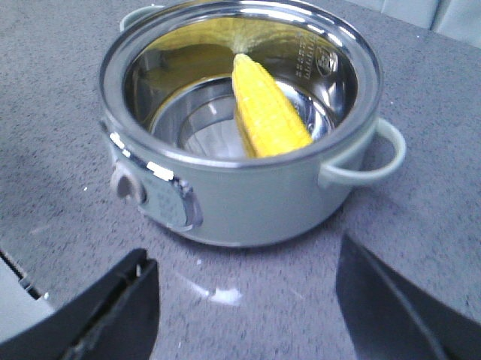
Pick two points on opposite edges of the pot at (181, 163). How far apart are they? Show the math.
Actual size ≈ 21.3 cm
Opposite edges: (106, 141), (378, 99)
Size in pixels = √((378 - 106)² + (141 - 99)²) = 275 px
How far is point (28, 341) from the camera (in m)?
0.068
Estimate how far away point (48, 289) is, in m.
0.334
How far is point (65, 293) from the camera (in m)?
0.332
